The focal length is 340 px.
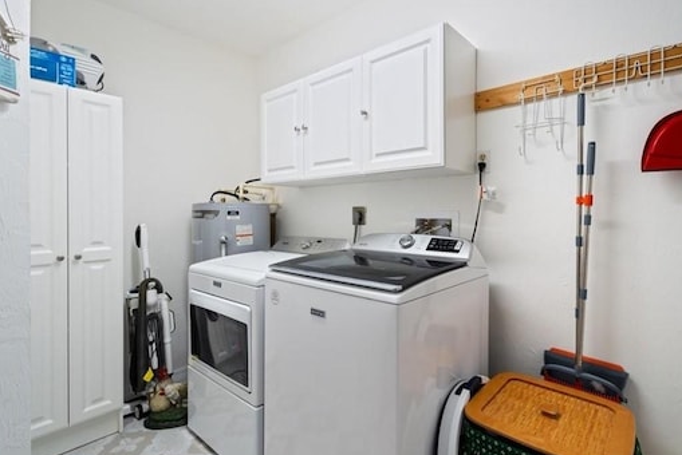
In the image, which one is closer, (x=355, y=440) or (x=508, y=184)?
(x=355, y=440)

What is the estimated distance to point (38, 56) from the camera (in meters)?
2.00

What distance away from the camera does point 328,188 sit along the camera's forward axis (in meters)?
2.62

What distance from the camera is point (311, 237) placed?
2.59m

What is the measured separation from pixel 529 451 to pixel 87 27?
3365 millimetres

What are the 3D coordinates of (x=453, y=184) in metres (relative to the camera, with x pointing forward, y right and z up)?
(1.88, 0.64, 0.25)

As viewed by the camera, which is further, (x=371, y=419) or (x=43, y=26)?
(x=43, y=26)

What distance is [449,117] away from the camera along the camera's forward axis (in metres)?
1.57

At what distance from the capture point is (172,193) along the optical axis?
9.31 ft

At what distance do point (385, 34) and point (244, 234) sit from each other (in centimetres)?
172

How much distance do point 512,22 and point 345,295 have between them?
156 centimetres

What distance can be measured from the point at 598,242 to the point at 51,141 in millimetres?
2774

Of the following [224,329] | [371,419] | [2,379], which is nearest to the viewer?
[2,379]

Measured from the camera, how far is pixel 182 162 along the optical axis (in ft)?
9.47

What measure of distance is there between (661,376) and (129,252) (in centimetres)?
313

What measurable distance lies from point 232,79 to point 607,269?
10.3 ft

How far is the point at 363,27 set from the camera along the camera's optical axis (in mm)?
2319

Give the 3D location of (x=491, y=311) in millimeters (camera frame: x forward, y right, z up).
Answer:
(1740, 793, -438)

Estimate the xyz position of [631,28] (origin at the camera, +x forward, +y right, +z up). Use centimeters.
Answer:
(128, 120, 82)

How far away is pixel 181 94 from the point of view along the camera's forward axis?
113 inches

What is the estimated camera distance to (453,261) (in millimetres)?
1549

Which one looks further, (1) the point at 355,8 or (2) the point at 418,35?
(1) the point at 355,8

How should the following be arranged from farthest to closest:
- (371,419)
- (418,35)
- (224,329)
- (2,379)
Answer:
(224,329), (418,35), (371,419), (2,379)
